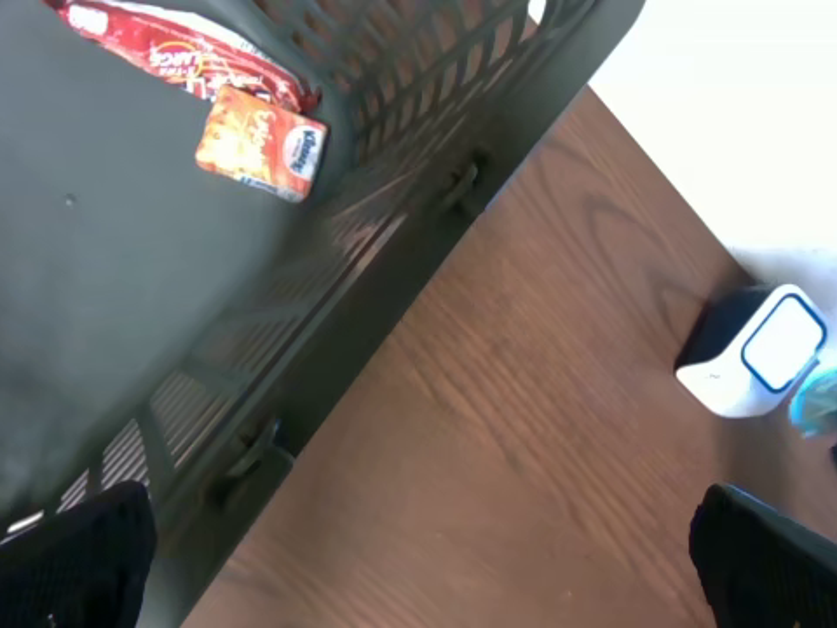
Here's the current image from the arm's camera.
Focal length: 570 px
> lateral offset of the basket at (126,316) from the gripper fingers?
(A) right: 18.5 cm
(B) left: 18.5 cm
(B) left: 18.5 cm
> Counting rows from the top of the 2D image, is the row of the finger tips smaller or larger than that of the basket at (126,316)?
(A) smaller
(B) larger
(B) larger
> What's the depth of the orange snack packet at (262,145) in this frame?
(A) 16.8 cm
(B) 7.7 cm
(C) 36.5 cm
(C) 36.5 cm
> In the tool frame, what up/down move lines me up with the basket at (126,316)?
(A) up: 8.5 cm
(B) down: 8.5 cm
(B) down: 8.5 cm
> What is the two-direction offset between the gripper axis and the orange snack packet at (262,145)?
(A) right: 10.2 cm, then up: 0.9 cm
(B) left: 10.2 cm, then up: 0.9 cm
(B) left: 10.2 cm, then up: 0.9 cm
